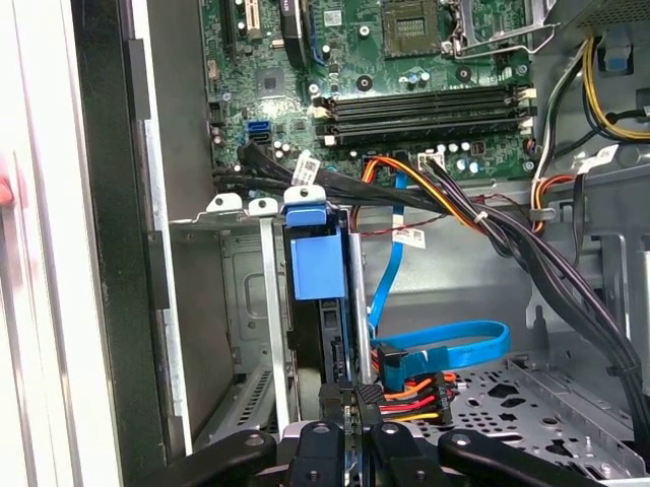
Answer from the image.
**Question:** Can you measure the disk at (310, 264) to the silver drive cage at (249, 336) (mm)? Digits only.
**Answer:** 179

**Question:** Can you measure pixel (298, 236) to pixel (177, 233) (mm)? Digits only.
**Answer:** 53

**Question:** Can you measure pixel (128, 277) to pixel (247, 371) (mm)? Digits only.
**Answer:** 194

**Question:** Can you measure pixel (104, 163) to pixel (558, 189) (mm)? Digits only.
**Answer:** 269

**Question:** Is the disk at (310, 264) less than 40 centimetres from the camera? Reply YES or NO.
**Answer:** YES.

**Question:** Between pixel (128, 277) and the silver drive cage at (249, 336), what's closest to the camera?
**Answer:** pixel (128, 277)

